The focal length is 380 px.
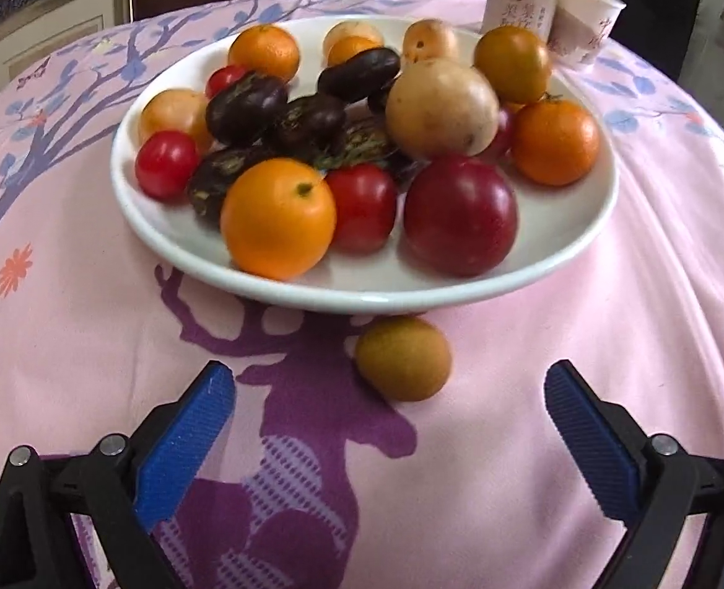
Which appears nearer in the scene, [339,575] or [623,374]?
[339,575]

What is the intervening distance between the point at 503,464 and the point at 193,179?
0.500 ft

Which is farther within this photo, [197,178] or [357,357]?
[197,178]

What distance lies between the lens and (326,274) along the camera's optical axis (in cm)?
13.6

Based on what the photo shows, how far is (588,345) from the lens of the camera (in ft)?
0.431

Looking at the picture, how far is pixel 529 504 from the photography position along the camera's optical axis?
0.101 m

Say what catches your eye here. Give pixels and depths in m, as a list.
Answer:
- pale tan round fruit (441, 108): 0.114 m
- big dark red plum (460, 215): 0.115 m
- small brownish-yellow fruit (402, 359): 0.106 m

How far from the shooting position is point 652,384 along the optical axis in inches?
4.71

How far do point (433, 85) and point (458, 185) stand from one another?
36 mm

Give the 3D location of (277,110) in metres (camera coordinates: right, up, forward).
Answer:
(-0.038, 0.078, 0.148)

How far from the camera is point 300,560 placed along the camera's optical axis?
9.3 cm

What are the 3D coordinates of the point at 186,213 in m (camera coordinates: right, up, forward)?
(-0.074, 0.032, 0.145)

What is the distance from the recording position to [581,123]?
0.141 metres

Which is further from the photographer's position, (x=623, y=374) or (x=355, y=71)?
(x=355, y=71)

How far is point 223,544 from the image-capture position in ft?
0.309

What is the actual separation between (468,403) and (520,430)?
2.1cm

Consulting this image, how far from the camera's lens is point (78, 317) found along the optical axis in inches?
5.13

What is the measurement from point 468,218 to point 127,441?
0.114 metres
